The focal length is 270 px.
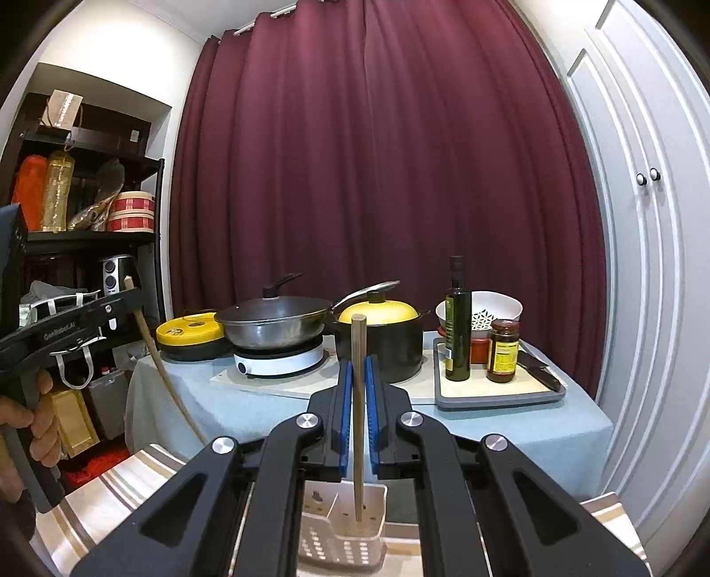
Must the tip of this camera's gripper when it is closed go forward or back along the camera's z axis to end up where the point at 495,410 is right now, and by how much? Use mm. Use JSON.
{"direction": "forward", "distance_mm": 325}

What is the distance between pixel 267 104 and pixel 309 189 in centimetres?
51.5

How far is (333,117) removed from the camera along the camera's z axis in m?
0.90

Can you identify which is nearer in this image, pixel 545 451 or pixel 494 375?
pixel 545 451

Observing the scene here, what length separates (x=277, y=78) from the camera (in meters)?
0.92

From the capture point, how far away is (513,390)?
466 mm

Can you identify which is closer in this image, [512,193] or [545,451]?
[545,451]

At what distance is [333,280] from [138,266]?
2.970 ft

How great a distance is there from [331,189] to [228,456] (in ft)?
3.29

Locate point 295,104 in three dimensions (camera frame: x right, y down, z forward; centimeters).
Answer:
(-26.8, -82.4, 91.2)

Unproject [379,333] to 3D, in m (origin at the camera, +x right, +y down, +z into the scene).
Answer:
(0.043, 0.071, 0.578)

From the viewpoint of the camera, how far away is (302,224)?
100.9 cm

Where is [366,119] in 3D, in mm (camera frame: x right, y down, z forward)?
(26, -668, 849)

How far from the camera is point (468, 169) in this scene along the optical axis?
2.646 feet

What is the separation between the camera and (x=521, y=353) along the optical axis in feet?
2.09

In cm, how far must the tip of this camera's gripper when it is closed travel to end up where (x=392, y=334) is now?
46.0

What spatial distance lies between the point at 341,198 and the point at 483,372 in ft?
2.49

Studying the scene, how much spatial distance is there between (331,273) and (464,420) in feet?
2.32

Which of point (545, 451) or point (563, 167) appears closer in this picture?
point (545, 451)

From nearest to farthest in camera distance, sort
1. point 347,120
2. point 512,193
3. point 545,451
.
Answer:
1. point 545,451
2. point 512,193
3. point 347,120

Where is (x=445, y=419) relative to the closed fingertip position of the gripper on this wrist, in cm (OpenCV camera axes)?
(16.3, 19.2, 33.8)

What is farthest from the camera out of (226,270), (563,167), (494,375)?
(226,270)

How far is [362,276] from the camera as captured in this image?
40.56 inches

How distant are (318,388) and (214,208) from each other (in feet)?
3.06

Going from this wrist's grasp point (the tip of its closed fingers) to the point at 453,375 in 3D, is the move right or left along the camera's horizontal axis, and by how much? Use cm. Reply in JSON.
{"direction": "right", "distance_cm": 20.4}

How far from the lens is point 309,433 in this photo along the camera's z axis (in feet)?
0.23

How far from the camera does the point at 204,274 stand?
108.9 centimetres
